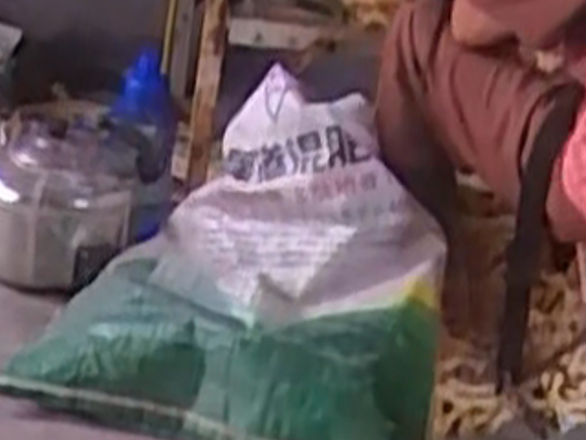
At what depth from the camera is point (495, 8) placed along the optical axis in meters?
1.628

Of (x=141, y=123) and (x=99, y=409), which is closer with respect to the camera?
(x=99, y=409)

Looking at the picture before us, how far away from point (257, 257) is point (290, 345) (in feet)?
0.734

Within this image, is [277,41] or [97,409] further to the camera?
[277,41]

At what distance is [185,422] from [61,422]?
0.135 meters

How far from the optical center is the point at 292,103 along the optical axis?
163.4 cm

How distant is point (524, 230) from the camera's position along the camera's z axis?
1776 mm

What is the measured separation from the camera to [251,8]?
5.669 feet

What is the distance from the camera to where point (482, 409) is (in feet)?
5.747

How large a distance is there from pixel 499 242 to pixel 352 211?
21.8cm

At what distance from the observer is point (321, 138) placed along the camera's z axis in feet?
5.356

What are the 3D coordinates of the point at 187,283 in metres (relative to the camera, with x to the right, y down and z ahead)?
(-0.124, 0.075, 1.664)

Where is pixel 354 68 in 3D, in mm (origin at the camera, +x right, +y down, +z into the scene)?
(78, -193, 1824)

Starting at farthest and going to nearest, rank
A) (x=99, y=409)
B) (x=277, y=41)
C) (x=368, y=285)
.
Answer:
1. (x=277, y=41)
2. (x=368, y=285)
3. (x=99, y=409)

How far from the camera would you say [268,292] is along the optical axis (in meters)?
1.629

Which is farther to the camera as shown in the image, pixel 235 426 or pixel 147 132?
pixel 147 132

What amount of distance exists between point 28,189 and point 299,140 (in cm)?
32.7

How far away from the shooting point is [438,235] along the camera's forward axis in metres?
1.643

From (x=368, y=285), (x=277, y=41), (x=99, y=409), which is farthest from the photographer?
(x=277, y=41)

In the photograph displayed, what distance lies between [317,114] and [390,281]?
0.216 m

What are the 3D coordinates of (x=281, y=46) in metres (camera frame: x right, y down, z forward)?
(-0.016, -0.229, 1.876)

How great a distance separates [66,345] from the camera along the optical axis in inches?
60.85

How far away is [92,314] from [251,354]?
0.677 ft
